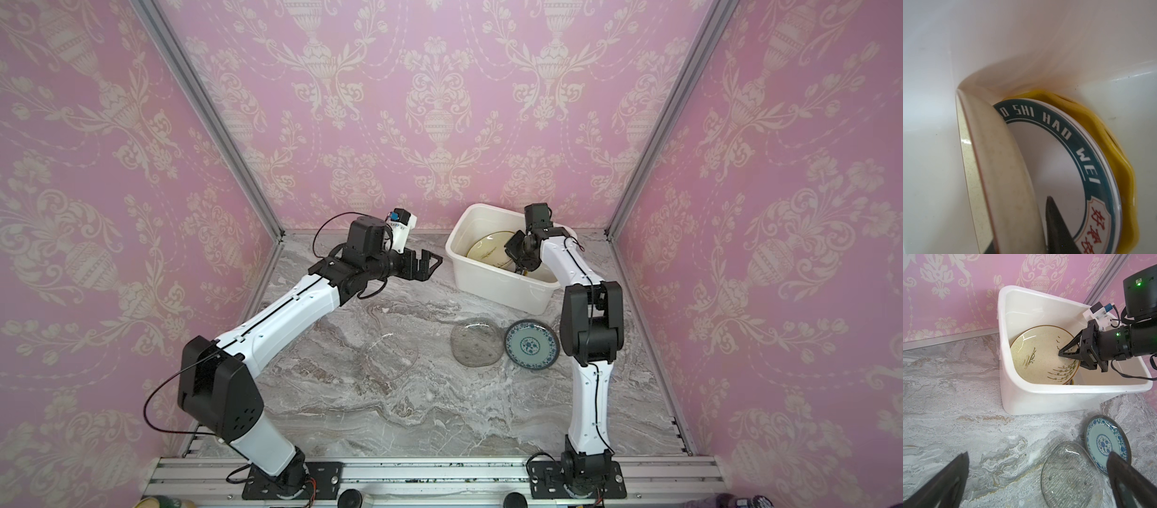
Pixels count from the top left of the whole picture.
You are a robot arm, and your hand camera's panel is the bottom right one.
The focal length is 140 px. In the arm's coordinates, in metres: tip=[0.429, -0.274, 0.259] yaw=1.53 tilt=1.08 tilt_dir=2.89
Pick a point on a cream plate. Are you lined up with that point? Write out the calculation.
Cream plate: pixel (1038, 352)
Going straight down, the gripper lands at: (994, 471)
Offset right in the image ≈ 0.063 m
Offset up in the image ≈ 0.249 m
Image right, in the arm's axes = (cos(yaw), sin(yaw)) = (cos(1.53), sin(1.53)) = (0.041, 0.999)
Image up, in the arm's axes = (-sin(yaw), cos(yaw)) = (-0.999, 0.041)
Move = offset right × image right + offset up × image up = 0.063 × (0.041, 0.999) + 0.249 × (-0.999, 0.041) = (-0.246, 0.073) m
Target = tip + move = (0.429, -0.274) + (-0.246, 0.073) = (0.183, -0.201) m
Length of the move = √((-0.246)² + 0.073²) = 0.257 m
Lined up (within 0.02 m)? 0.257 ≥ 0.02, so no
